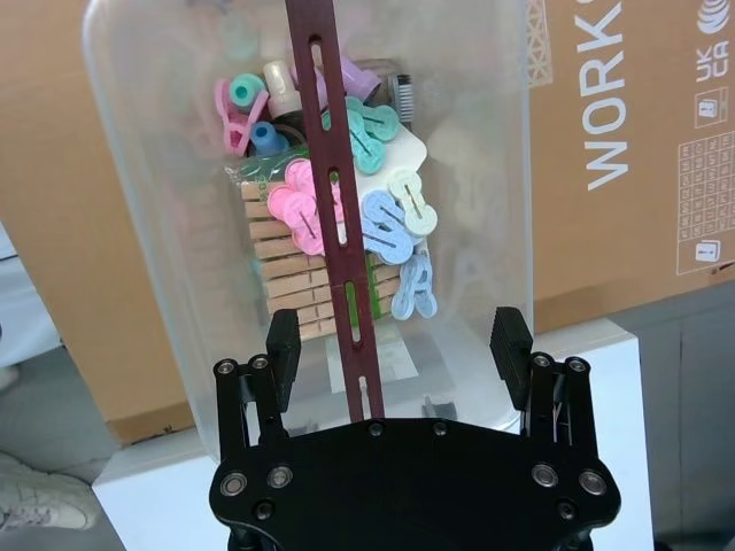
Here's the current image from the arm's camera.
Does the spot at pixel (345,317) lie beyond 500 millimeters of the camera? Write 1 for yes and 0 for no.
0
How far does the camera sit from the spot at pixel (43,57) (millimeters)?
319 millimeters.
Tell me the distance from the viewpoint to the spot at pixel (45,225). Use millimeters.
354 millimeters.
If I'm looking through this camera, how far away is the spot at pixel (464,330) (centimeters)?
36.4 centimeters.
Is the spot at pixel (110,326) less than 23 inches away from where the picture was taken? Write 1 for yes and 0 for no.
1
